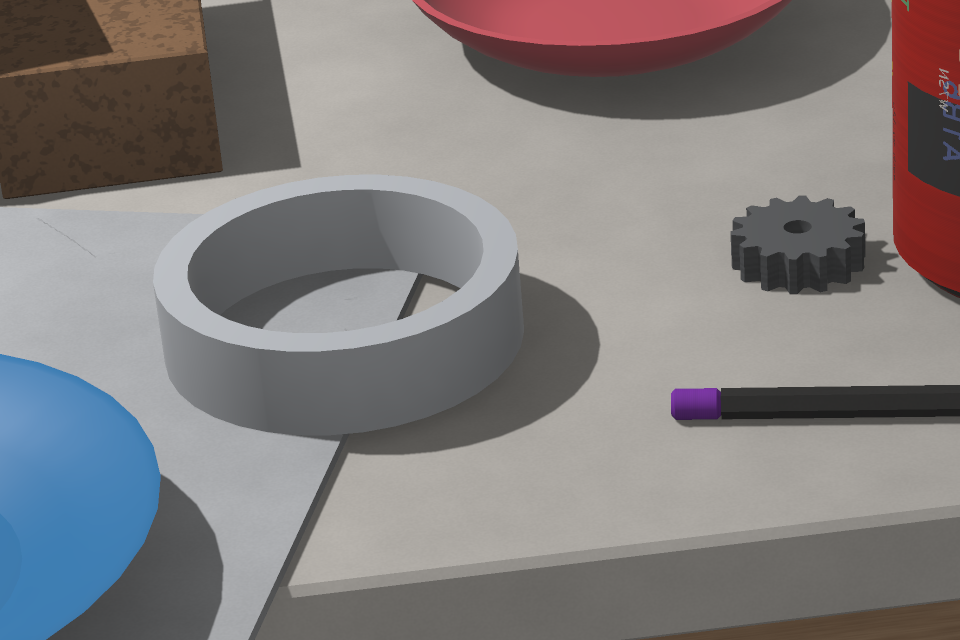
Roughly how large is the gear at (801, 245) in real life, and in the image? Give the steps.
True span ~ 3.5 cm
Edges: (731, 245), (864, 245)
Span in pixels = 864 - 731 = 133 px
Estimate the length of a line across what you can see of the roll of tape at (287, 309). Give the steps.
True span ~ 9.1 cm
Edges: (159, 321), (520, 288)
Span in pixels = sqrt((520 - 159)**2 + (321 - 288)**2) = 363 px
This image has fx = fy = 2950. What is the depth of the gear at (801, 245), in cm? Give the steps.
Distance = focal length * true span / span in pixels = 2950 * 3.5 / 133 = 77.6 cm
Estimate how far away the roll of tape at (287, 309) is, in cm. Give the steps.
Distance = focal length * true span / span in pixels = 2950 * 9.1 / 363 = 74.0 cm
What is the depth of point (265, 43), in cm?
93.9
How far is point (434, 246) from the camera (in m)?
0.79
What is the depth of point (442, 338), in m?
0.72
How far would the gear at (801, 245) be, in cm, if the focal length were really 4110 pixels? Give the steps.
Distance = focal length * true span / span in pixels = 4110 * 3.5 / 133 = 108.2 cm
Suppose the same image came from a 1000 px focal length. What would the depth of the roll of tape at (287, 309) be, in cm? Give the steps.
Distance = focal length * true span / span in pixels = 1000 * 9.1 / 363 = 25.1 cm
